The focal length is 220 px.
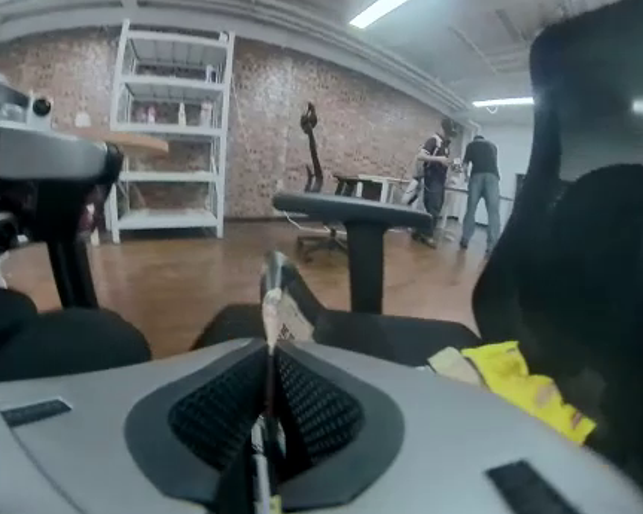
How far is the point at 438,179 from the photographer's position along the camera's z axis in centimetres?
251.0

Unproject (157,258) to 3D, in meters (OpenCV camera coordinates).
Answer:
(-1.122, 0.041, 1.290)

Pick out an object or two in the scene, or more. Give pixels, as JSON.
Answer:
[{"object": "thin packet", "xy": [279, 312]}]

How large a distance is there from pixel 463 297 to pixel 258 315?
1.592m

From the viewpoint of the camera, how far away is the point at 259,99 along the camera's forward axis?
2145 mm

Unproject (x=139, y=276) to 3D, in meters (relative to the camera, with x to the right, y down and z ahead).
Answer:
(-1.041, 0.147, 1.040)

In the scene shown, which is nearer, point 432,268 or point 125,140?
point 125,140

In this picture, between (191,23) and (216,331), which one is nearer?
(216,331)

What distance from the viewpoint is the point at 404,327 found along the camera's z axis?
1.100 ft

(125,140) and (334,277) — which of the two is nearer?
(125,140)

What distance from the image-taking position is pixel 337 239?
1.898 m

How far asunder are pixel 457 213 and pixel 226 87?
517.3cm

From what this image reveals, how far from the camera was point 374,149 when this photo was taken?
3.289 meters

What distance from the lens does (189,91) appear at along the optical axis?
1440 mm

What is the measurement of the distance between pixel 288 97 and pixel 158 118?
5.106 feet

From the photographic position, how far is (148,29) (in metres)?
1.165

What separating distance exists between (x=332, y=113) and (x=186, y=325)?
9.899 ft

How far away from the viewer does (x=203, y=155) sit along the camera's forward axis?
203.1 cm
